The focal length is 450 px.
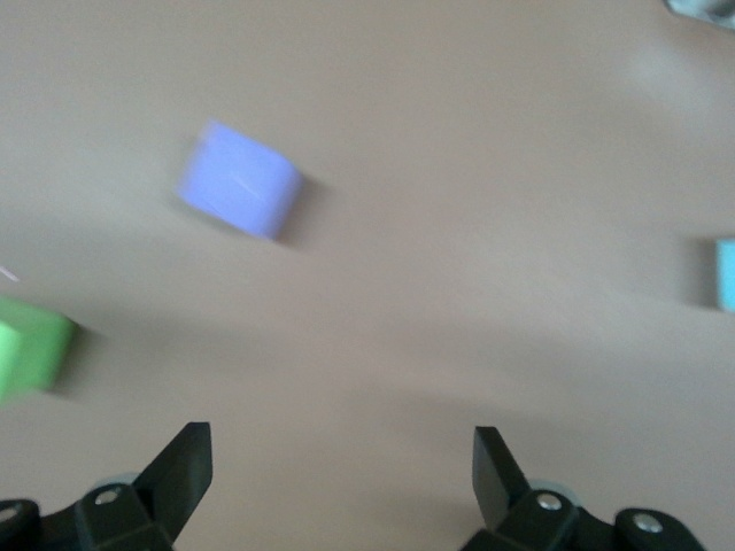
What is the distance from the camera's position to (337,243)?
1.226 feet

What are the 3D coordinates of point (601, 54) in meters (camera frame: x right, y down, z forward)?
(0.198, -0.194, 0.379)

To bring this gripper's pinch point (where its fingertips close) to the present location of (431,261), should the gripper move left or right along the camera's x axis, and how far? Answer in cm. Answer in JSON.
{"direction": "right", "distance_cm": 6.1}

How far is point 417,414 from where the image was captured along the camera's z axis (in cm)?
38.3

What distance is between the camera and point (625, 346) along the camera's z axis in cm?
39.0

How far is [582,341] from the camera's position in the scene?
38.8 centimetres

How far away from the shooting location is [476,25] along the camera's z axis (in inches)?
14.65

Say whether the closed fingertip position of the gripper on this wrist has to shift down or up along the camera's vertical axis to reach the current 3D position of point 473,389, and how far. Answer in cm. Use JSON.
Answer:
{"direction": "down", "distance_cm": 3.2}

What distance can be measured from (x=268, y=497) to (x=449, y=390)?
0.18m

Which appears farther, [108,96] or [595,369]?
[595,369]

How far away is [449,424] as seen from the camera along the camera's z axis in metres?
0.39

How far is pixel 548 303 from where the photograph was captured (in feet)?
1.26

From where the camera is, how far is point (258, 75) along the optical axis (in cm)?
36.4

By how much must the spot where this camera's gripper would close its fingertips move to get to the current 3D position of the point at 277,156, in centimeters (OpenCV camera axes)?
(-5.5, -14.8, 14.3)

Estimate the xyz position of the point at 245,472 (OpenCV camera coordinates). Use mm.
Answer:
(-108, 164, 378)

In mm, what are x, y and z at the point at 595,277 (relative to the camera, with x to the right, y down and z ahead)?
(196, -3, 386)

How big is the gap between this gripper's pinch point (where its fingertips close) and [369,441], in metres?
0.23

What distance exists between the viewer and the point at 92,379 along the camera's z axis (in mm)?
368

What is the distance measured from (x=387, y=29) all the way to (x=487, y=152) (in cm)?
13.2

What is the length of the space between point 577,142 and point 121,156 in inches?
15.06

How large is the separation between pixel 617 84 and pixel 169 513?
440 mm

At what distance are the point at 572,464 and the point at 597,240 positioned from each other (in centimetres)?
19.9

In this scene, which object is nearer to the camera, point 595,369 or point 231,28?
point 231,28

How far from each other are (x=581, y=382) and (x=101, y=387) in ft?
1.35

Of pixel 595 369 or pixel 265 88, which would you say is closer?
pixel 265 88
